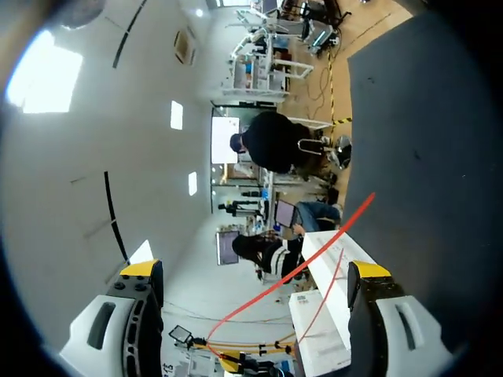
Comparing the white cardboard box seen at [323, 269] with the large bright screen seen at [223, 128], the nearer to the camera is the white cardboard box.
